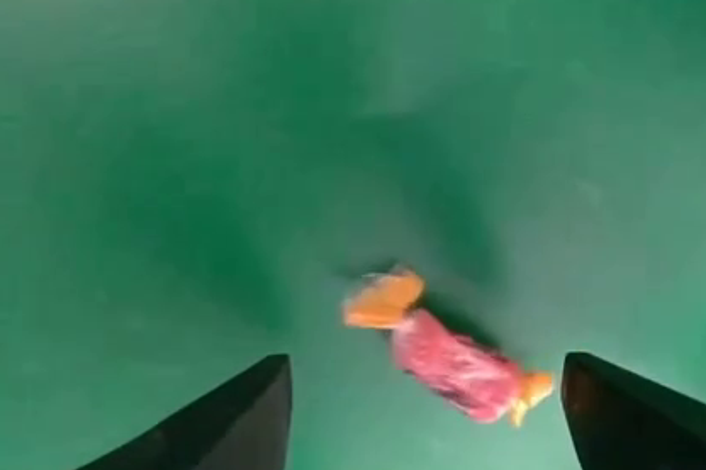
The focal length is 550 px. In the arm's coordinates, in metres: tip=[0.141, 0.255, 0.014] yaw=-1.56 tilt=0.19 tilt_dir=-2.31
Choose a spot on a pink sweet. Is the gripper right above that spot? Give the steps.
Pink sweet: at (459, 365)
Going straight down, the gripper lands at: (426, 341)
Offset right in the image ≈ 0.007 m
Offset up in the image ≈ -0.006 m
Image right, in the arm's axes = (cos(yaw), sin(yaw)) = (cos(-1.56), sin(-1.56)) = (0.011, -1.000)
Image up, in the arm's axes = (-sin(yaw), cos(yaw)) = (1.000, 0.011)
Move = offset right * image right + offset up * image up = 0.007 * (0.011, -1.000) + (-0.006) * (1.000, 0.011) = (-0.006, -0.007) m
Target = tip + move = (0.141, 0.255) + (-0.006, -0.007) = (0.135, 0.248) m
Distance to move = sqrt((-0.006)^2 + (-0.007)^2) = 0.009 m
Lined up (within 0.02 m)? 0.009 < 0.02, so yes
